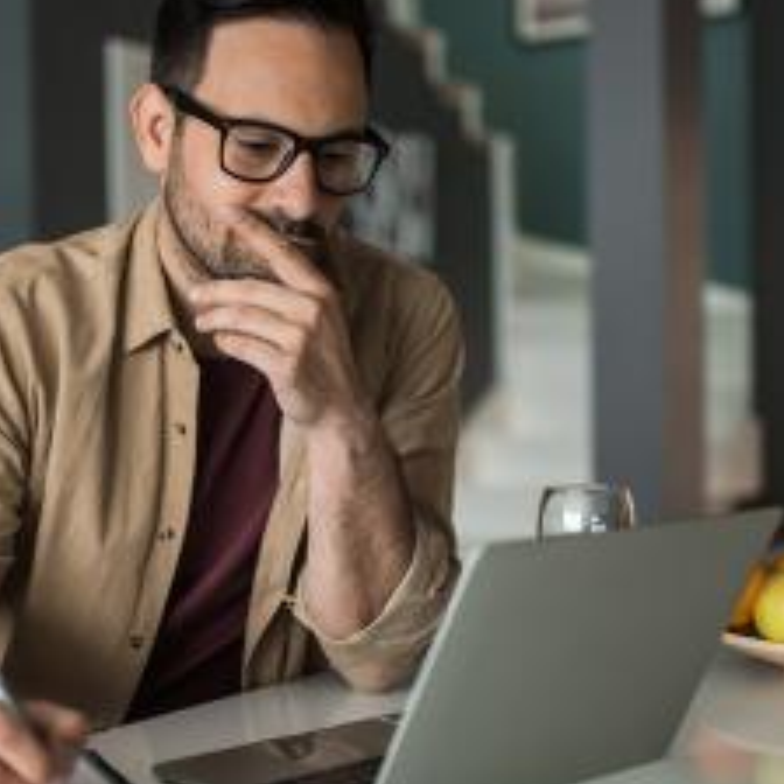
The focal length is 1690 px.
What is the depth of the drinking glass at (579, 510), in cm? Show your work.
Edges: (536, 512), (634, 504)
Actual span ≈ 8.3 cm
Span in pixels = √((634 − 536)² + (512 − 504)²) = 98 px
Distance = focal length × actual span ÷ span in pixels = 1690 × 8.3 ÷ 98 = 143.1 cm
